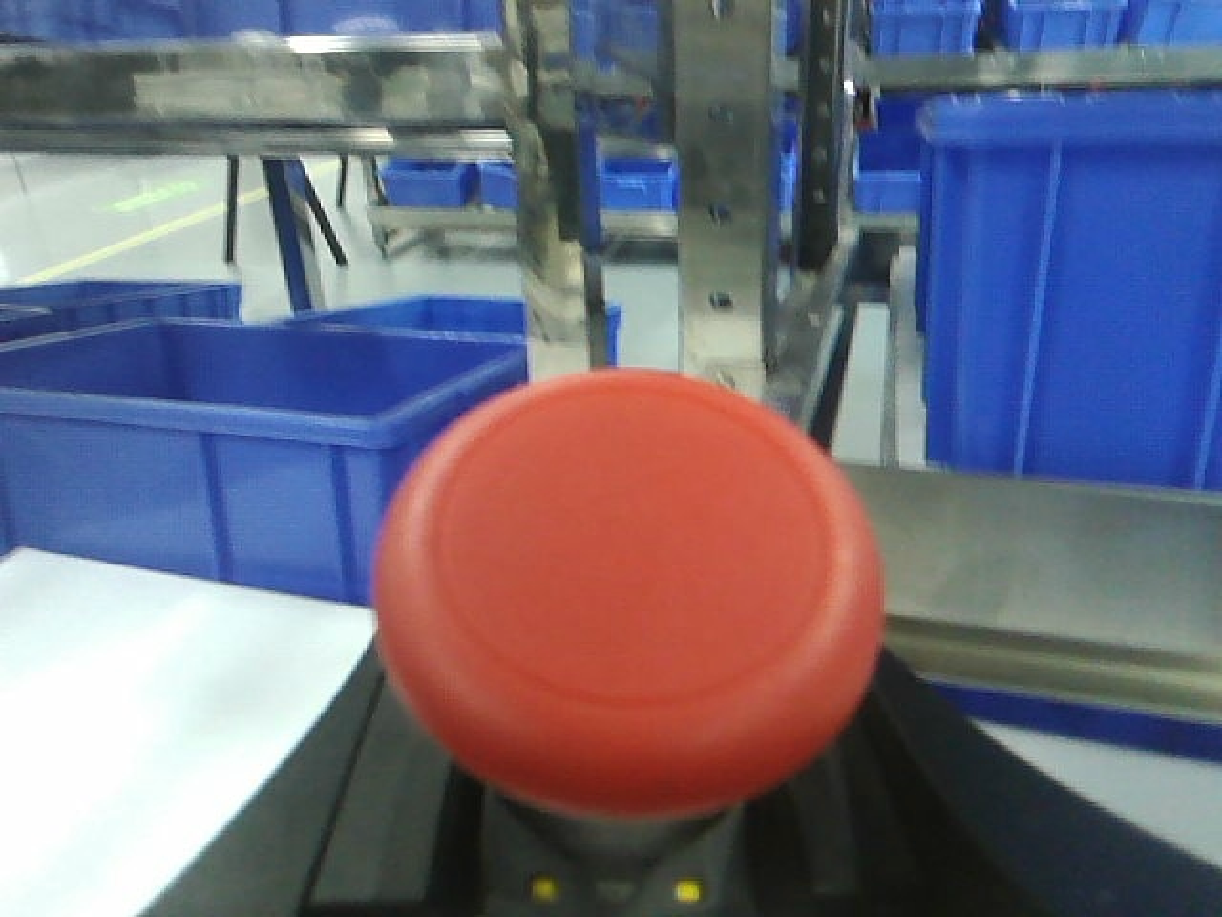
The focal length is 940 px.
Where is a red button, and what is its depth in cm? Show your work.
Pixel: (631, 587)
Edge pixels: (377, 594), (881, 594)
Span in the image = 881 − 377 = 504 px
Physical span ≈ 4.0 cm
Distance from the camera = focal length × physical span ÷ span in the image = 940 × 4.0 ÷ 504 = 7.5 cm
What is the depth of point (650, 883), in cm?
8.3
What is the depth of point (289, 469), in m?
0.641
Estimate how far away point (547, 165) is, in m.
0.487
